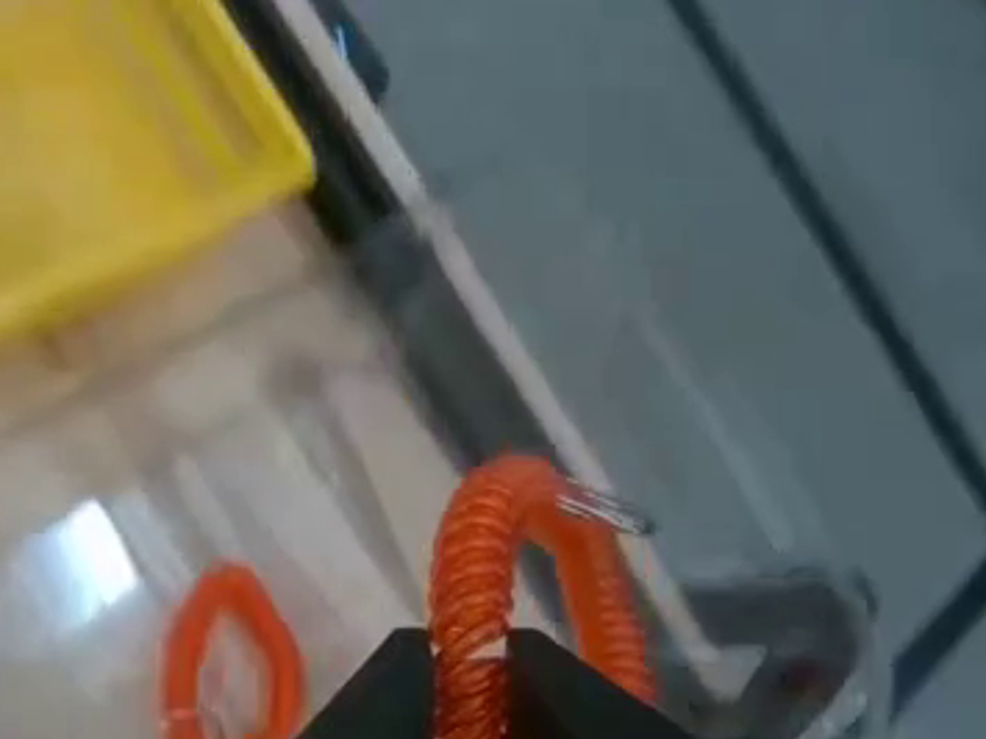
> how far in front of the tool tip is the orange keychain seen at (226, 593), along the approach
141 mm
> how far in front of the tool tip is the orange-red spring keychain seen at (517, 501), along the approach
26 mm
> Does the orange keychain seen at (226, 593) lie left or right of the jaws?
Left
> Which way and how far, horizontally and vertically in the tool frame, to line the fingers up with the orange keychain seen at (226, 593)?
Left 57 mm; down 61 mm
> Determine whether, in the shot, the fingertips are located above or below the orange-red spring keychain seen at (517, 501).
Below
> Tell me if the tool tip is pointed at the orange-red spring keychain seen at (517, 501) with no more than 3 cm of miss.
Yes
